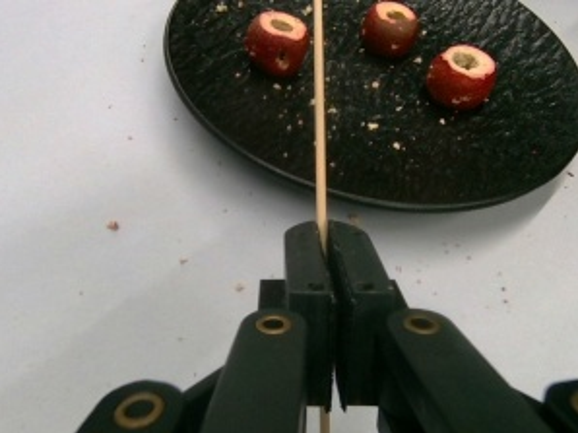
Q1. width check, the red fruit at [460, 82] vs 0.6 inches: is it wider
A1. yes

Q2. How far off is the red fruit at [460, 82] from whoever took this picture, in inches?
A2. roughly 7.6 inches

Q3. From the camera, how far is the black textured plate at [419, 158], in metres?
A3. roughly 0.183 metres

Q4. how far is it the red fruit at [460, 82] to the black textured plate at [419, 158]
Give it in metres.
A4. roughly 0.044 metres

